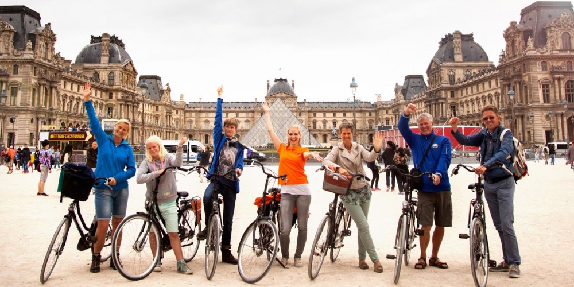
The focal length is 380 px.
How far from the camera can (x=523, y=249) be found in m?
4.49

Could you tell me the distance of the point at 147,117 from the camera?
67688mm

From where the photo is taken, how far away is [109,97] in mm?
53812

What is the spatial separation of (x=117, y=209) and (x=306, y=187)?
193 cm

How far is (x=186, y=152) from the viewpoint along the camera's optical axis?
28.8 m

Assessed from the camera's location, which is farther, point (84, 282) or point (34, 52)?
point (34, 52)

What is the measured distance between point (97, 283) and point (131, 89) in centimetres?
5893

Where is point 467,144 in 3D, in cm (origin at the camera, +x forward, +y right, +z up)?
(436, 206, -2)

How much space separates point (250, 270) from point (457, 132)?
2.65 meters

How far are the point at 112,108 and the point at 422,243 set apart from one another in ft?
186

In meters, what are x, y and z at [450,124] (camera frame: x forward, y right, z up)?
(4.19, 1.80, 0.20)

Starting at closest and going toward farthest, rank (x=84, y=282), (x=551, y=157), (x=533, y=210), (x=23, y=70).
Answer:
(x=84, y=282) < (x=533, y=210) < (x=551, y=157) < (x=23, y=70)

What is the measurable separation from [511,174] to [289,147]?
7.15 feet

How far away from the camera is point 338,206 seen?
4023 mm

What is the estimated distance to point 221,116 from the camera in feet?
15.0

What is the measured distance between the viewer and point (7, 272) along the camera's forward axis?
373 cm

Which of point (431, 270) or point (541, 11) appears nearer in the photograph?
point (431, 270)

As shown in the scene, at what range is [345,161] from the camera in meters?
3.95

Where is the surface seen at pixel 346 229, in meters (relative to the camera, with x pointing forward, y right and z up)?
(4.03, 0.63, -0.91)

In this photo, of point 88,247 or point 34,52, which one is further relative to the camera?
point 34,52

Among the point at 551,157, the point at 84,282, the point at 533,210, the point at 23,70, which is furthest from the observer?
the point at 23,70

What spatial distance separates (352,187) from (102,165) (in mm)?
2510

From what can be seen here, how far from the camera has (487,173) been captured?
3.79 metres
